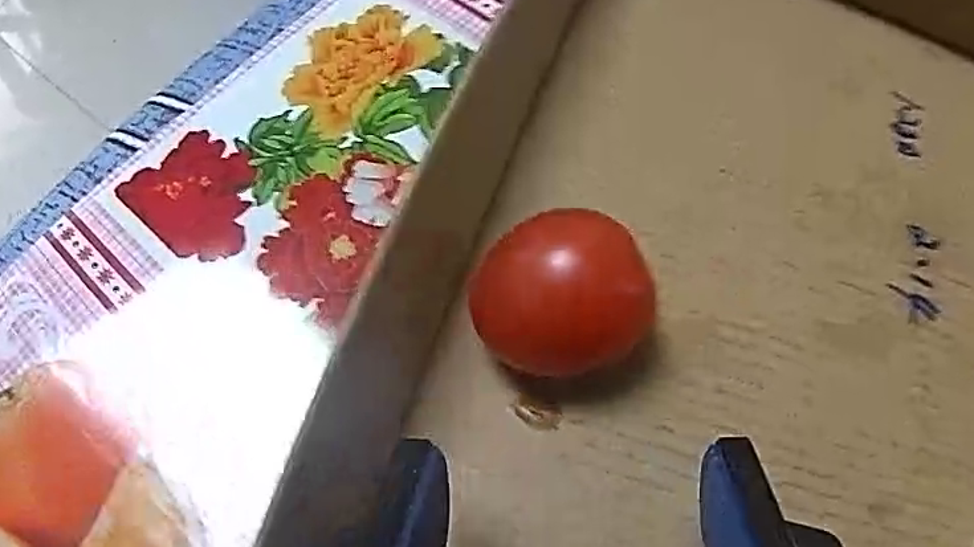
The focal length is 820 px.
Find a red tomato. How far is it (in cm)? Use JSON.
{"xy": [563, 293], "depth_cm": 14.6}
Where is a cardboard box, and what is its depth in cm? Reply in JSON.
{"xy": [822, 101], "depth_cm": 21.6}
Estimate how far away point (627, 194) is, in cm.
19.3
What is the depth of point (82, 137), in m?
1.125
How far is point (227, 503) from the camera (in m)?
0.151
